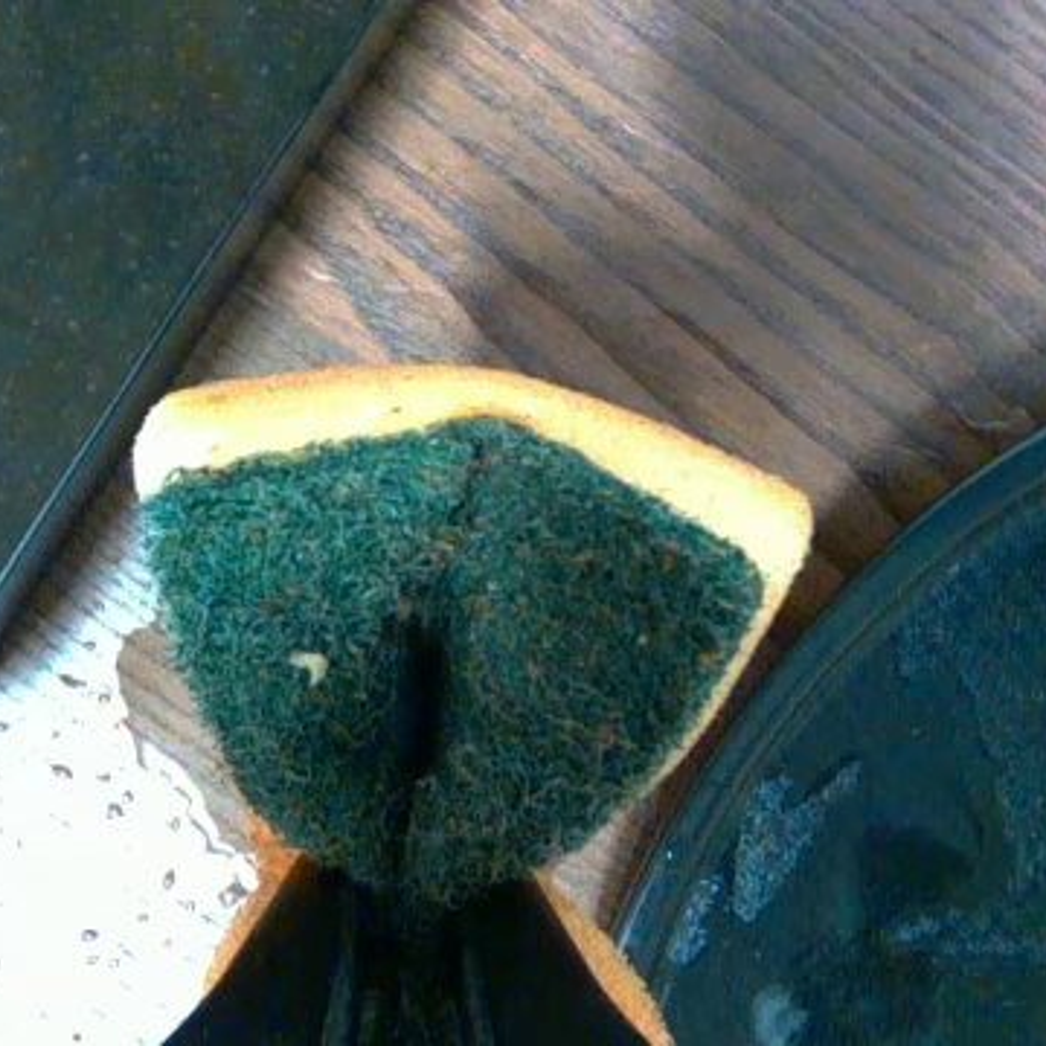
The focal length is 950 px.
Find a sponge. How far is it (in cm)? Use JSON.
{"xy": [472, 568], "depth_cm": 7.5}
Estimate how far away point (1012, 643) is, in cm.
18.6
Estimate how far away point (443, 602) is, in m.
0.08
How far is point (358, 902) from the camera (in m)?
0.07
